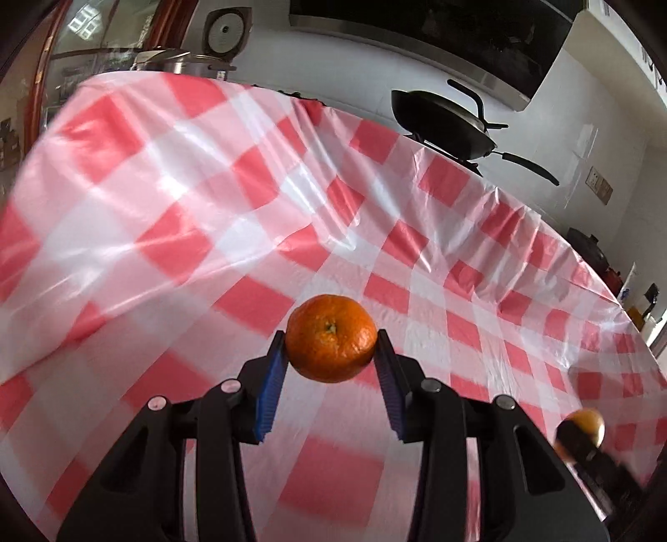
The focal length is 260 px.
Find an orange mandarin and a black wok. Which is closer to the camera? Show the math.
Orange mandarin: at (331, 337), depth ≈ 10.1 cm
Black wok: at (442, 120), depth ≈ 46.2 cm
Depths: 10.1 < 46.2
Closer: orange mandarin
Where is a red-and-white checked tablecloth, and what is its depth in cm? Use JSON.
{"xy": [187, 209], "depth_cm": 18.9}
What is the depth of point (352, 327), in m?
0.104
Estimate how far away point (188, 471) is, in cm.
8.9
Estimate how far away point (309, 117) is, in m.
0.323
